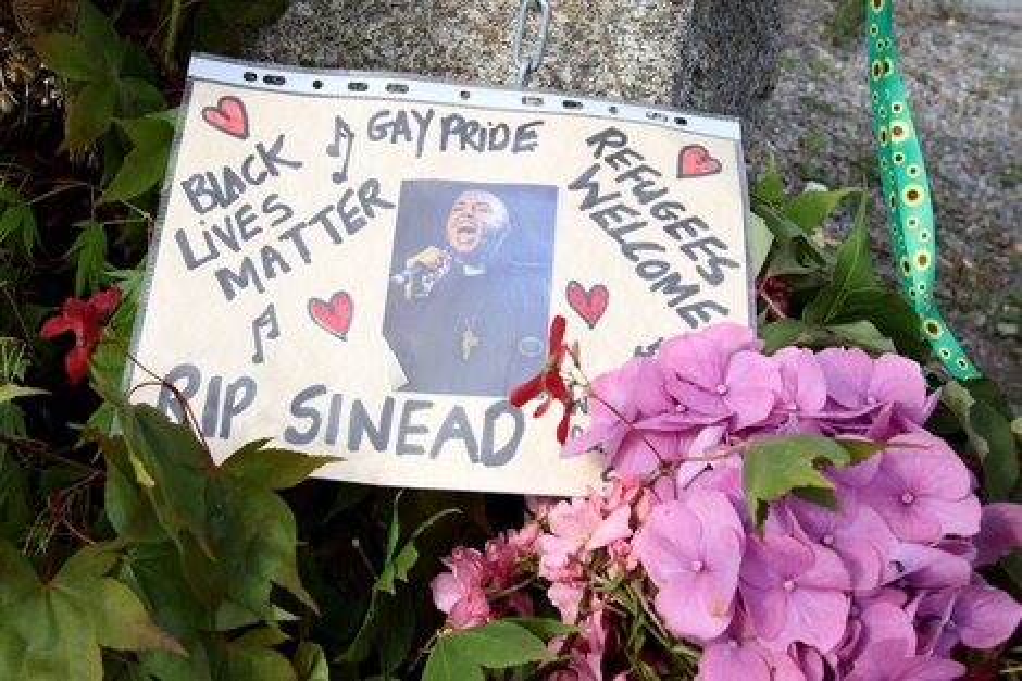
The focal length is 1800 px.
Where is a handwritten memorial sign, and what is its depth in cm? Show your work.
Pixel: (422, 262)
Edge pixels: (144, 296), (744, 236)
Apparent span = √((744 - 144)² + (296 - 236)²) = 603 px
Actual span ≈ 30.0 cm
Distance from the camera = focal length · actual span / apparent span = 1800 · 30.0 / 603 = 89.6 cm
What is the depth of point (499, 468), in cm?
84.7
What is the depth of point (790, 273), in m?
0.939
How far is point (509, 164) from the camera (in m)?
0.916
